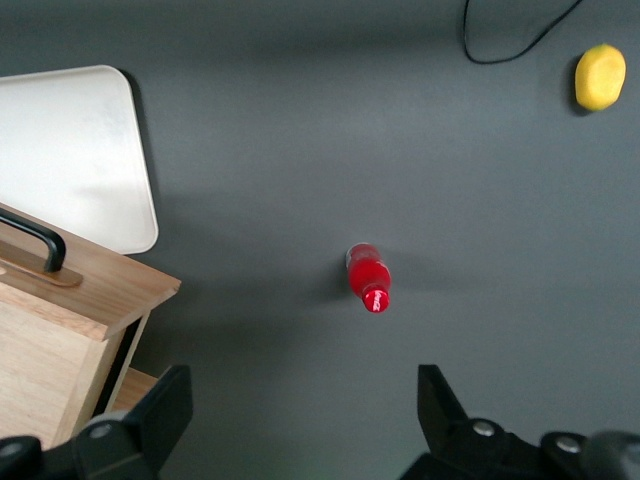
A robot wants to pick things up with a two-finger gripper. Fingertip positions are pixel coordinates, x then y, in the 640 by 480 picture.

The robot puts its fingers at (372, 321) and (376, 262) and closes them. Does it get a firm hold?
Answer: Yes

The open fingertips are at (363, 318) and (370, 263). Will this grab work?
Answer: Yes

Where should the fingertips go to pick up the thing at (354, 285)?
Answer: [[351, 301], [391, 276]]

